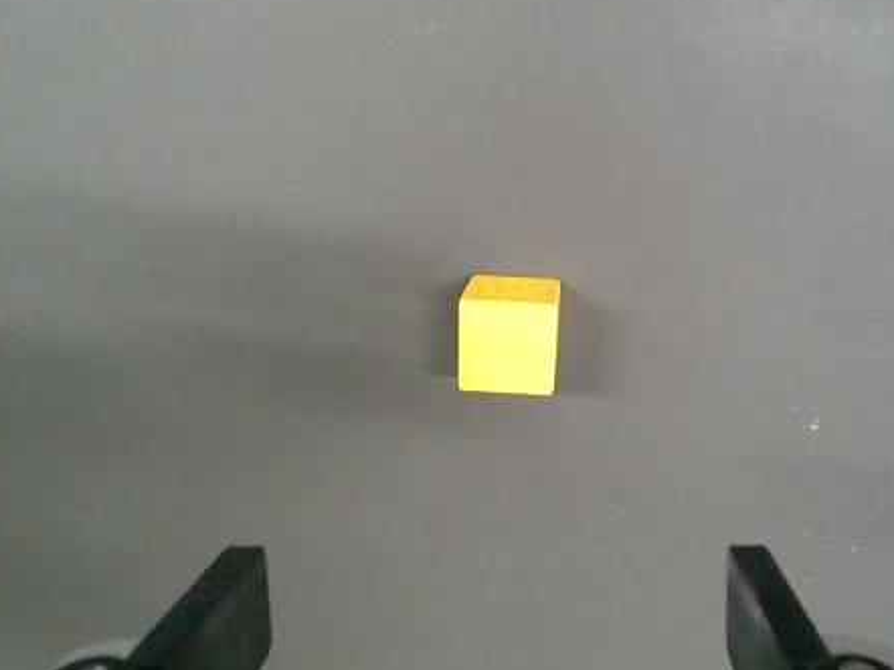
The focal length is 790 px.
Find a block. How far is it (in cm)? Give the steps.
Position in the image: (510, 335)
Opposite edges: (456, 336), (559, 336)
Apparent span = 559 − 456 = 103 px
Real span ≈ 5.3 cm
Distance = focal length × real span / apparent span = 790 × 5.3 / 103 = 40.7 cm
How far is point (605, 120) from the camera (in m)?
0.416
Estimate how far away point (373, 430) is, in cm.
47.2
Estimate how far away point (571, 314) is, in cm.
44.6
